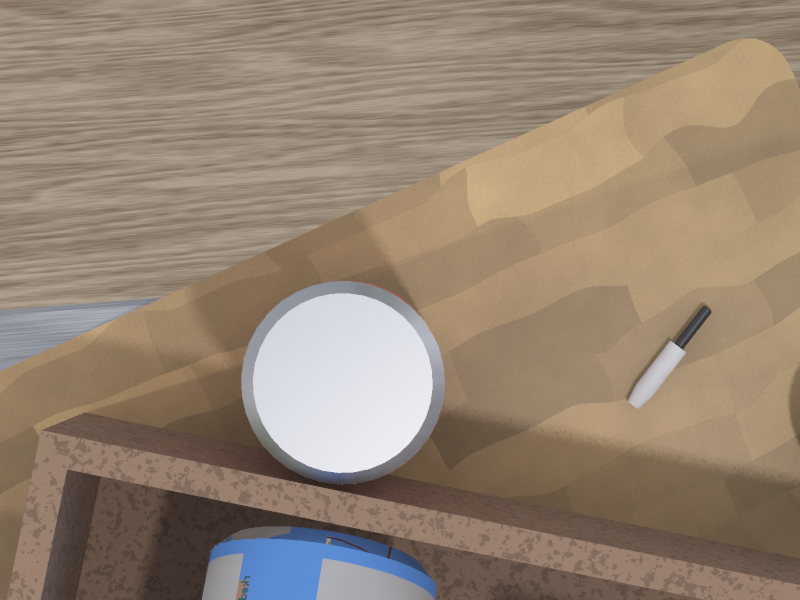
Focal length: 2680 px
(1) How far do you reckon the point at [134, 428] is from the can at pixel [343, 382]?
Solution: Approximately 12.2 cm
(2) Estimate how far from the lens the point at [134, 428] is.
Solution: Approximately 95.7 cm
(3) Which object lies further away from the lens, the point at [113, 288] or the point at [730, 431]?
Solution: The point at [113, 288]
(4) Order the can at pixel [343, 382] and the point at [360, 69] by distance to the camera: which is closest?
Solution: The can at pixel [343, 382]
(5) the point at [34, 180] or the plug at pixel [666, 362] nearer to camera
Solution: The plug at pixel [666, 362]
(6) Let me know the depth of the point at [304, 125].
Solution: Approximately 166.0 cm
